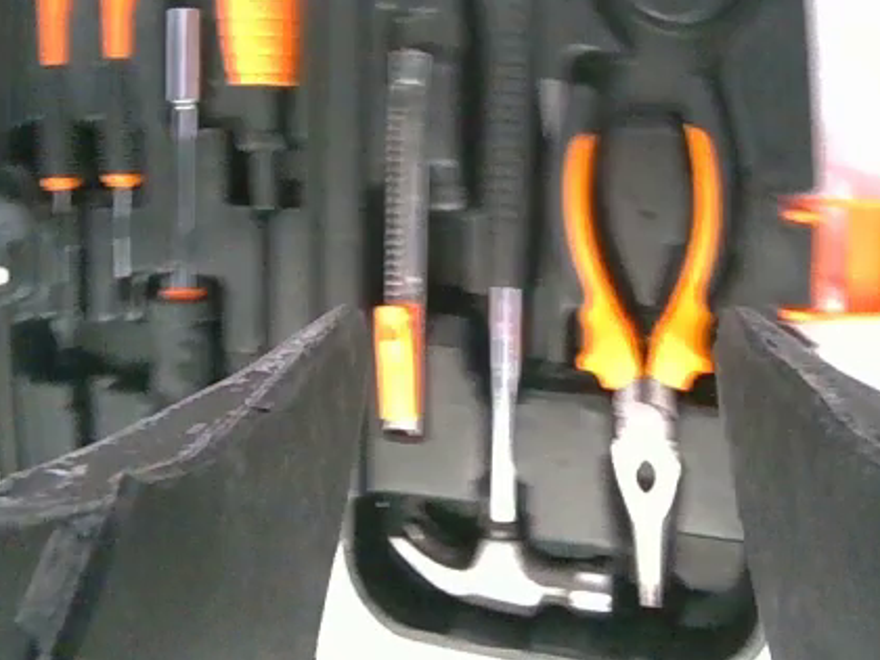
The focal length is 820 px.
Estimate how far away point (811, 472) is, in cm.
9.6
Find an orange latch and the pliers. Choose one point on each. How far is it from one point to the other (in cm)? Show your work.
Orange latch: pixel (870, 244), depth ≈ 23.8 cm
Pliers: pixel (642, 376), depth ≈ 24.9 cm
Difference across the image ≈ 7.7 cm
Depth difference = 24.9 - 23.8 = 1.1 cm
Total distance = sqrt(difference across the image^2 + depth difference^2) = sqrt(7.7^2 + 1.1^2) = 7.8 cm
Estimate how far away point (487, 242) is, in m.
0.257
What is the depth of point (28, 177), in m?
0.312
